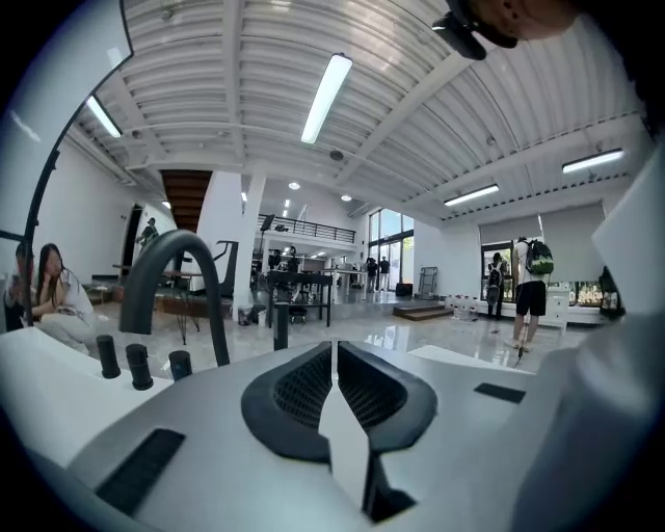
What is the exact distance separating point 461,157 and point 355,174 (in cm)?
198.7

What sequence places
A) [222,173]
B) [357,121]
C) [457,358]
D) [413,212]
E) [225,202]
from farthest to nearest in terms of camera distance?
[413,212], [225,202], [222,173], [357,121], [457,358]

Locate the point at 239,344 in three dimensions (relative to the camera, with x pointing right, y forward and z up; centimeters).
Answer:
(-108.5, 150.8, -90.7)

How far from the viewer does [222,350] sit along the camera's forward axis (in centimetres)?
22.5

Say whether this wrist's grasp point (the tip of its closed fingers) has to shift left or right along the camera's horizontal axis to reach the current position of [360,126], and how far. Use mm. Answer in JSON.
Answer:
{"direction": "right", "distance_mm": 339}

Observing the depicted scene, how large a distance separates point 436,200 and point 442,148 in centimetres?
182.8

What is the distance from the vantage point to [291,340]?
1858 mm

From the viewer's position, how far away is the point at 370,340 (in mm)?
2056

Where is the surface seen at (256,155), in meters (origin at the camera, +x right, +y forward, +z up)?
(-1.456, 2.369, 2.019)

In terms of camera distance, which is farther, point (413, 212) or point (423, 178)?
point (413, 212)

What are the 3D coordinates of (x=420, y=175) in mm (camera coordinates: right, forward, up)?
(1679, 2636, 1775)

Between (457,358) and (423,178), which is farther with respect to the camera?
(423,178)

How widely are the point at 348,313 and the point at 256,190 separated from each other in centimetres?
298.1

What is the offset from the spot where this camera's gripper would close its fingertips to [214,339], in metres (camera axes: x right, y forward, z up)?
(-0.221, 0.112, -0.079)

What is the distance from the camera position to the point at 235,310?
86.24 inches

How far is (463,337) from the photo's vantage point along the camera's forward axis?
1.995m

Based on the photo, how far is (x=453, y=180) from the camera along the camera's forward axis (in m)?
2.485

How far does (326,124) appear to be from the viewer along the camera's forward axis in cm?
176.7

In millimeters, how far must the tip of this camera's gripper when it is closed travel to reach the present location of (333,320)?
3001

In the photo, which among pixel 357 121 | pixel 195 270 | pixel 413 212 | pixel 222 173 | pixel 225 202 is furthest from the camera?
pixel 413 212

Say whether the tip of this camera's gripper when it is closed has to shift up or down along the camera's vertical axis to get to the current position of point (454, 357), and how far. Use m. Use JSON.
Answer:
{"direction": "down", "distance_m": 0.286}

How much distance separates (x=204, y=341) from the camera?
1366 millimetres

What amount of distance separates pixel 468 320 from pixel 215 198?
6.104 m

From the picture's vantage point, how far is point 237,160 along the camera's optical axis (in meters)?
2.274

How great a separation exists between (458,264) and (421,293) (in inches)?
61.73

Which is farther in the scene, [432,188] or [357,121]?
[432,188]

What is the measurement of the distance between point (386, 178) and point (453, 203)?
1569 millimetres
